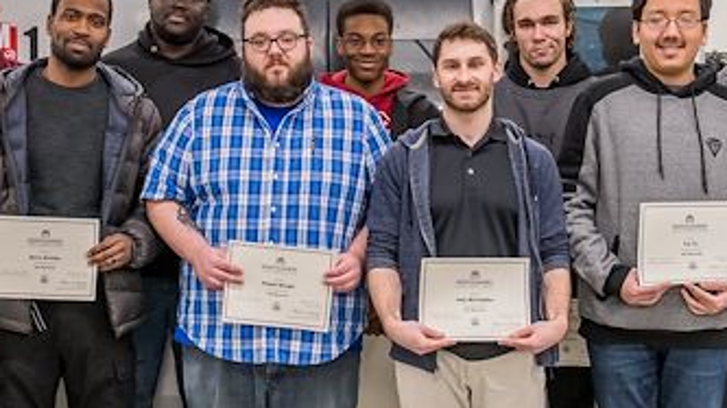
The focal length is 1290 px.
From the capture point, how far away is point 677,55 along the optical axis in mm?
3123

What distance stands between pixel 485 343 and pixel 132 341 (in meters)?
0.97

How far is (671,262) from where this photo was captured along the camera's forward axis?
303cm

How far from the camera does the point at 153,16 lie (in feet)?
12.1

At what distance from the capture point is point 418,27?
4.66m

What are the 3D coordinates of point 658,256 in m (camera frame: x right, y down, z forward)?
(0.69, 0.12, 3.03)

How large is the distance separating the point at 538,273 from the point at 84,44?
4.23 ft

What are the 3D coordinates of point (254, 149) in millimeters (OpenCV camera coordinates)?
(-267, -133, 3139)

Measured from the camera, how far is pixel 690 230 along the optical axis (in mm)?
3030

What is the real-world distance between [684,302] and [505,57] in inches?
50.3

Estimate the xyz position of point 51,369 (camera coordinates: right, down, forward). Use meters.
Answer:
(-0.81, 0.43, 3.31)

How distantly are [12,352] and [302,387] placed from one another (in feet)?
2.49

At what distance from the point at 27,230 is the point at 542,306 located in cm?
129

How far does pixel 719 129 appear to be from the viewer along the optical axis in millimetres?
3119

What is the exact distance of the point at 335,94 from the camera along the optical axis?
325 cm

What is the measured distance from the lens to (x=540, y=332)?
9.94ft

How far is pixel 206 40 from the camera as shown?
12.3 ft

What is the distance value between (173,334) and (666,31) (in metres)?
1.52
